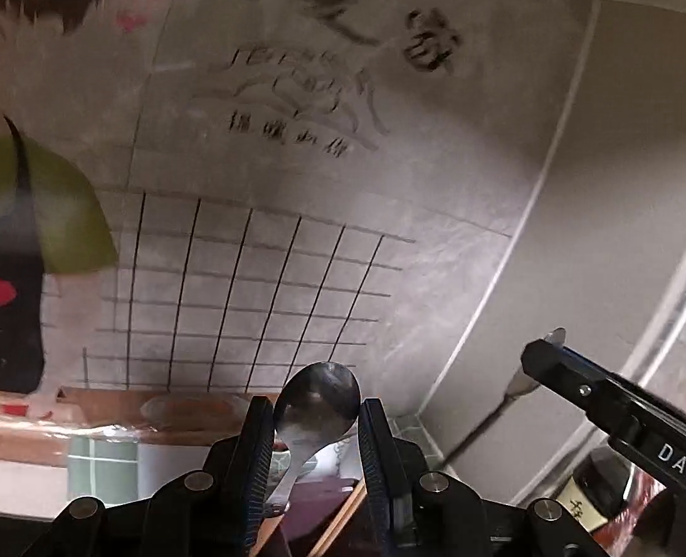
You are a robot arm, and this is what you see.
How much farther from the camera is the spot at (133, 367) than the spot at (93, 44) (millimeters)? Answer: Approx. 132mm.
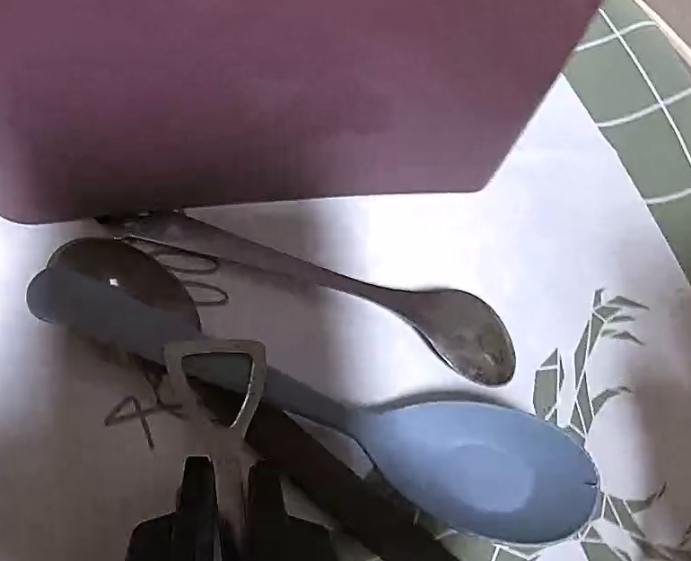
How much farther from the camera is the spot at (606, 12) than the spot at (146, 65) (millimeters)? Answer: Approx. 162mm.
